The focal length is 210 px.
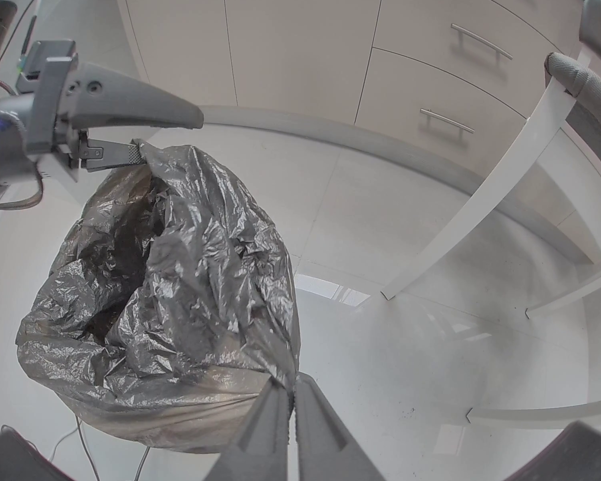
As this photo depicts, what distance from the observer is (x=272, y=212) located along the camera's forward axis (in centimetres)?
51.7

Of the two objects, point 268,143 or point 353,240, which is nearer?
point 353,240

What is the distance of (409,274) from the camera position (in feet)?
1.043

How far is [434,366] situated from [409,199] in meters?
0.445

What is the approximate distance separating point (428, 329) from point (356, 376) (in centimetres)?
18.6

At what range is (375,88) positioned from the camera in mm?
459

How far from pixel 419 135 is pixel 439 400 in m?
0.645

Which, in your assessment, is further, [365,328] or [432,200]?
[432,200]

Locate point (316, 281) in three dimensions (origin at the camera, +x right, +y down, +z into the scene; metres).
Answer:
(0.032, 0.083, 0.415)

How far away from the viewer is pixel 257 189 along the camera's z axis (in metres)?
0.549

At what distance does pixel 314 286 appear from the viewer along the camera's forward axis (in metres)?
0.409

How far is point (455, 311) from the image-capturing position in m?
0.393

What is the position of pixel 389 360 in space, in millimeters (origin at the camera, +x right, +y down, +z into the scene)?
(171, 220, 333)

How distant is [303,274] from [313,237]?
0.314 feet

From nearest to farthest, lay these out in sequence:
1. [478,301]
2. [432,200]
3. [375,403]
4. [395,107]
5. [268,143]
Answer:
[375,403]
[478,301]
[395,107]
[432,200]
[268,143]

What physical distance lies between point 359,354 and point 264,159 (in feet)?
1.915

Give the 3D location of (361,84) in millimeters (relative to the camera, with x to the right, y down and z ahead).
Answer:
(157, -404, 461)

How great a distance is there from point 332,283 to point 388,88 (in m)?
0.498

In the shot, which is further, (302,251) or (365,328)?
(302,251)

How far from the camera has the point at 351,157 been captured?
65.8cm

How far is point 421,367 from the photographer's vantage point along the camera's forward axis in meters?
0.326

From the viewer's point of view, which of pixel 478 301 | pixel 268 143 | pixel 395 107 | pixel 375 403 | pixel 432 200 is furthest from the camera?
pixel 268 143

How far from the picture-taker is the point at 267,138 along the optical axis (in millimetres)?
691
